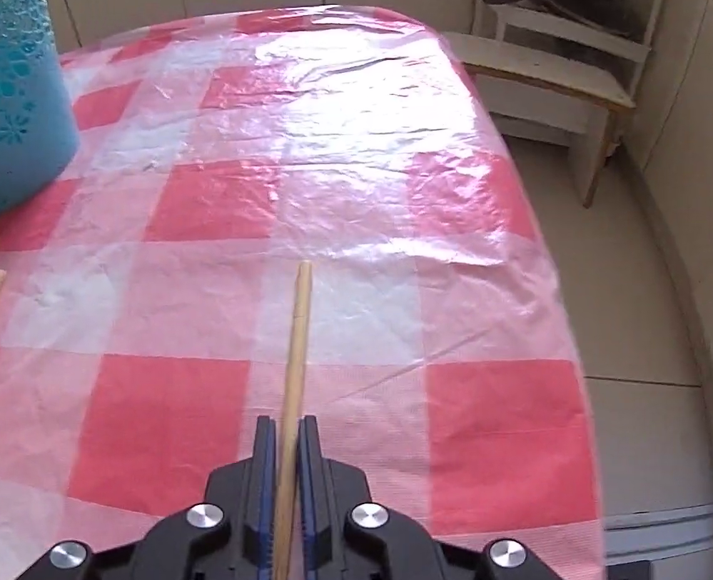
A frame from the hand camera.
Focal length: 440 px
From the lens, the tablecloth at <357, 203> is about 0.19 m away.
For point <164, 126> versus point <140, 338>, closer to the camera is point <140, 338>.
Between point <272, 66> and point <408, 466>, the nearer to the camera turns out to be point <408, 466>.
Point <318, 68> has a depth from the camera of 0.26 m.
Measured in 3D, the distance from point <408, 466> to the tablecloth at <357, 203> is 0.11 m.
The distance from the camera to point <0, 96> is 0.15 m.
